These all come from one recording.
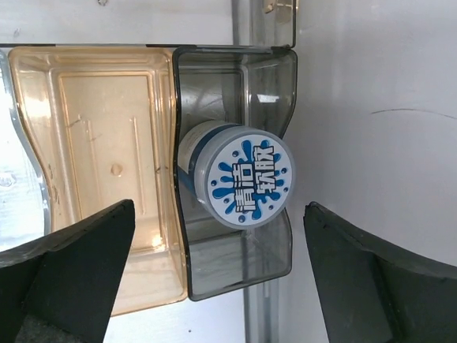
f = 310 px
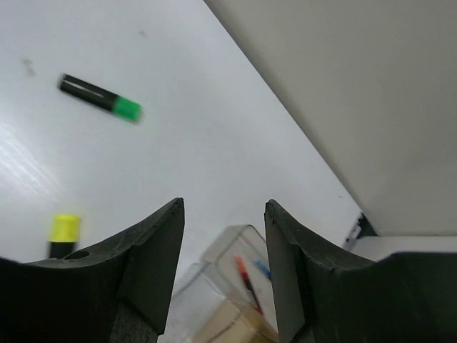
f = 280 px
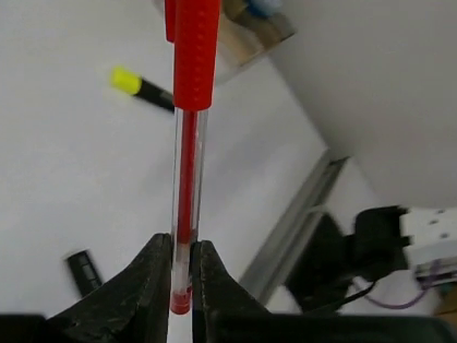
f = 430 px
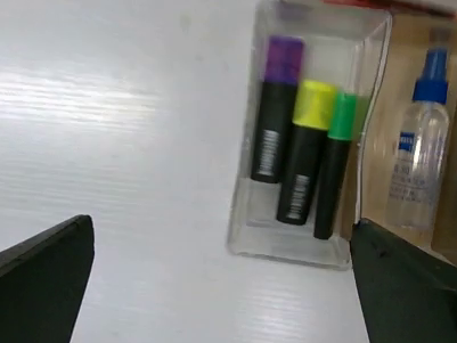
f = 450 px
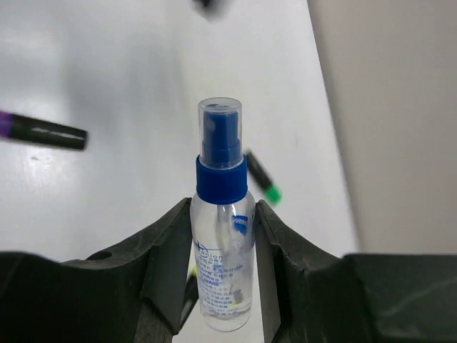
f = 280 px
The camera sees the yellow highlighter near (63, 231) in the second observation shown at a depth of 330 millimeters.
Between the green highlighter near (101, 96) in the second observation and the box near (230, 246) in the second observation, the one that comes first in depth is the green highlighter.
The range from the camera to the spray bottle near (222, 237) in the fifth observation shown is 125 millimeters.
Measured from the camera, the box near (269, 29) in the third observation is 730 millimeters away.
